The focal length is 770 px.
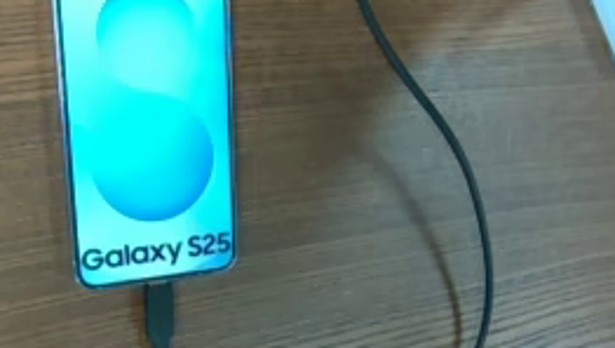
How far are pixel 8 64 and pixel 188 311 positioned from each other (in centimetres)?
12.8

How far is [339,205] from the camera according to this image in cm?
36.0

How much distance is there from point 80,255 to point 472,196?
0.201 m

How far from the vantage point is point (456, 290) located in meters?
0.400

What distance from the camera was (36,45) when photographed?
0.286 m

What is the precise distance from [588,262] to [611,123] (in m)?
0.078

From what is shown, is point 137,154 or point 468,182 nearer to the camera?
point 137,154

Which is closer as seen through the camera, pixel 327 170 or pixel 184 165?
pixel 184 165

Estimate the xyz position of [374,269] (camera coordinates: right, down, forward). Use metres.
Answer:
(0.031, 0.046, 0.374)

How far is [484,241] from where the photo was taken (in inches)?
15.89

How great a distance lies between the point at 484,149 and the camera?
397 millimetres

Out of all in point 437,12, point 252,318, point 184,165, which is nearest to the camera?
point 184,165

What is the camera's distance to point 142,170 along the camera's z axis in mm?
303

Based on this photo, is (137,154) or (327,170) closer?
(137,154)

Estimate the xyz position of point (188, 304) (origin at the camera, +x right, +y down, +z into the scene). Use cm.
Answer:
(-5.2, 5.7, 32.9)

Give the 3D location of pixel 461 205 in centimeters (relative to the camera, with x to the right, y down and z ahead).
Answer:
(7.6, 1.6, 39.4)

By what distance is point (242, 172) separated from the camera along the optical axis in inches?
13.14

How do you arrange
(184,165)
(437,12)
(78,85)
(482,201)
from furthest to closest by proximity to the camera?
(482,201)
(437,12)
(184,165)
(78,85)

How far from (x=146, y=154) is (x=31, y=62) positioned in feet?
0.186

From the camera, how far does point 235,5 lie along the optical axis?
0.323 metres

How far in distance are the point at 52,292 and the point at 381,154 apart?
0.537ft

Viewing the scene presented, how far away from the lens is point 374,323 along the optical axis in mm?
378

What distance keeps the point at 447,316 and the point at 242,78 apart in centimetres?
16.7
